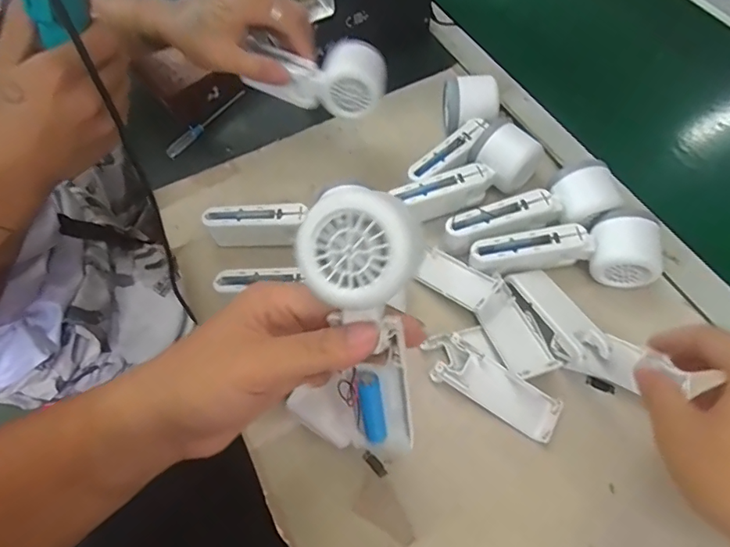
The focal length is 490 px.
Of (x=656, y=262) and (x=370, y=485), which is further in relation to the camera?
(x=656, y=262)

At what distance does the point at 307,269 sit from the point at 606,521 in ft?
1.005

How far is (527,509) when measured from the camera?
372 mm

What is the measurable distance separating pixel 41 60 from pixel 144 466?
0.289m

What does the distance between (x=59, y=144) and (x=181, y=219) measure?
0.167 metres

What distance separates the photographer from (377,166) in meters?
0.582

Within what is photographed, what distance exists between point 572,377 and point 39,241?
56.7 centimetres

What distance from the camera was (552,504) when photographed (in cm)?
37.2

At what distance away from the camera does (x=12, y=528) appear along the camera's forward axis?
25.8 centimetres

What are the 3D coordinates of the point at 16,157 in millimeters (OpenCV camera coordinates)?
(-259, -86, 366)

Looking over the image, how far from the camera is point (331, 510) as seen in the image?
1.255 feet

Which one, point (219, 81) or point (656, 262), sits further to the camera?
point (219, 81)

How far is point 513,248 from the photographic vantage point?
44.9 centimetres

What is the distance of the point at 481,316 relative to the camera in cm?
44.4

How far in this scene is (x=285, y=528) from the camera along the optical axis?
0.377 metres

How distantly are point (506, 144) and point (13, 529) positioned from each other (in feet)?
1.553

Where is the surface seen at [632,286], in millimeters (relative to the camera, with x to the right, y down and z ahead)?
(242, 12, 446)

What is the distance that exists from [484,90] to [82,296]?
0.519 metres

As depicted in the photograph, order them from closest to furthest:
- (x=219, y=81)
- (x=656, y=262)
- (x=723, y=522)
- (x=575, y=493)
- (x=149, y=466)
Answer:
(x=723, y=522) → (x=149, y=466) → (x=575, y=493) → (x=656, y=262) → (x=219, y=81)

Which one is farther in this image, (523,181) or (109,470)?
(523,181)

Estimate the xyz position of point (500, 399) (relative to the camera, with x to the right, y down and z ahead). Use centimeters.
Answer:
(11.1, 10.3, 40.5)

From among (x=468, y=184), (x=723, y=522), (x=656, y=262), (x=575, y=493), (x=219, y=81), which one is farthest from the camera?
(x=219, y=81)

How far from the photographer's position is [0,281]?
410mm
